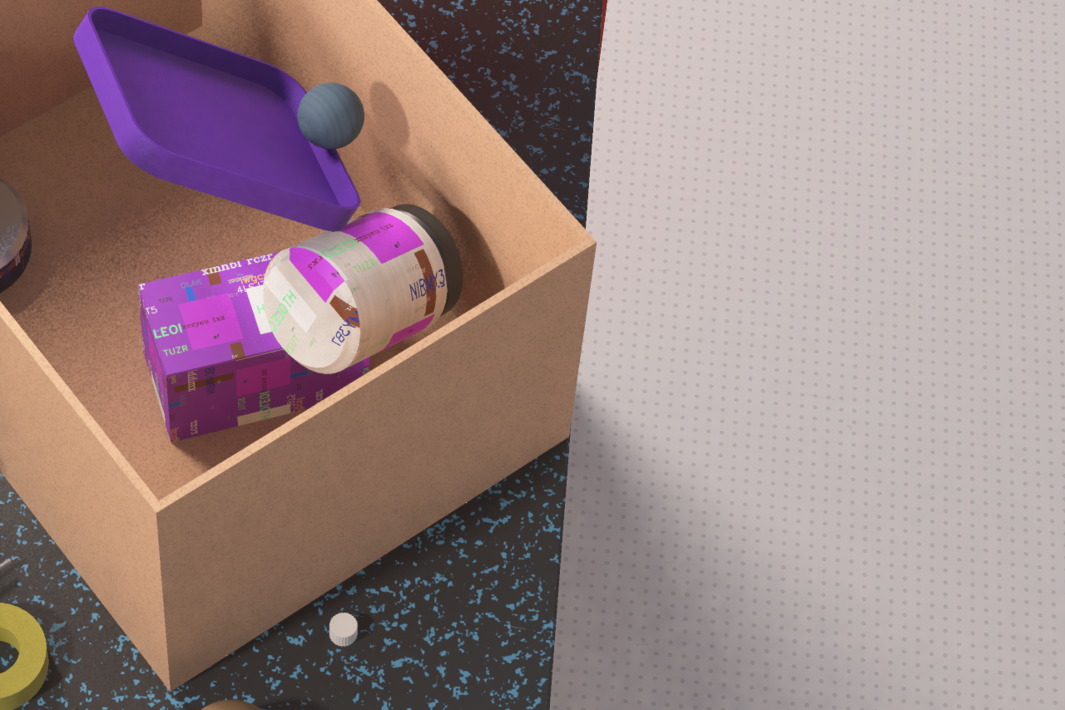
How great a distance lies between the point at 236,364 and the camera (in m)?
1.911

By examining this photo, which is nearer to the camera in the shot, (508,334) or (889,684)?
(508,334)

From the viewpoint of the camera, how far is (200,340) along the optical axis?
191.1cm

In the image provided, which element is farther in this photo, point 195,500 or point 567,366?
point 567,366

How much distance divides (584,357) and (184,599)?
3.756 ft

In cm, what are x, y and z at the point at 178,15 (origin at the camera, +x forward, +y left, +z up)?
(210.7, 23.5, 22.5)

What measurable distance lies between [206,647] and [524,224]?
12.24 inches

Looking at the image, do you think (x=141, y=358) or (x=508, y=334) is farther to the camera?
(x=141, y=358)

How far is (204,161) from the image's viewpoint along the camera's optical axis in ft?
5.989

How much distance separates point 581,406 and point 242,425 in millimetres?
932

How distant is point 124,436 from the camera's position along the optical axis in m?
1.965

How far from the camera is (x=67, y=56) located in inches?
81.08

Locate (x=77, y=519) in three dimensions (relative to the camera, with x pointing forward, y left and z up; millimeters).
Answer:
(1847, 264, -96)

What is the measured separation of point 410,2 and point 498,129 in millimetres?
119

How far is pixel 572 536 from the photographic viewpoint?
2.808 meters

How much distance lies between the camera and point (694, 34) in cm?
311.0

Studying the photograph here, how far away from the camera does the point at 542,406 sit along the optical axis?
1.924 m
